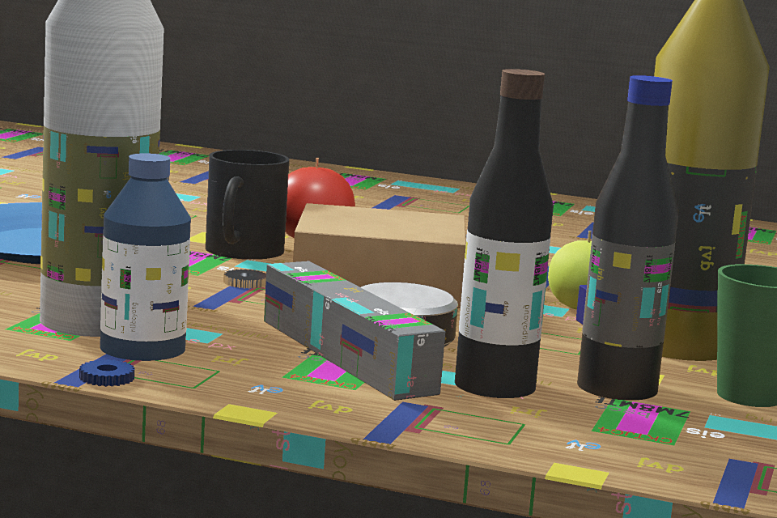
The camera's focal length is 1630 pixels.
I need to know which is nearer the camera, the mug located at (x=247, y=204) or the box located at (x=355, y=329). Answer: box
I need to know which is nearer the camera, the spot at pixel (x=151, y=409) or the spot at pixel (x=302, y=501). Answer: spot at pixel (x=151, y=409)
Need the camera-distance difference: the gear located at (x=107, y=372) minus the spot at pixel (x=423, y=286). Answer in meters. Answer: -0.182
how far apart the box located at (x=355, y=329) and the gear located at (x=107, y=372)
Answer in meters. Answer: 0.181
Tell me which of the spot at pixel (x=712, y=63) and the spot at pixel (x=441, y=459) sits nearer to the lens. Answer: spot at pixel (x=441, y=459)
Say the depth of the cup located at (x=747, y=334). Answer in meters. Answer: 1.175
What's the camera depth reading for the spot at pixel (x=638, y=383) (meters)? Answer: 1.183
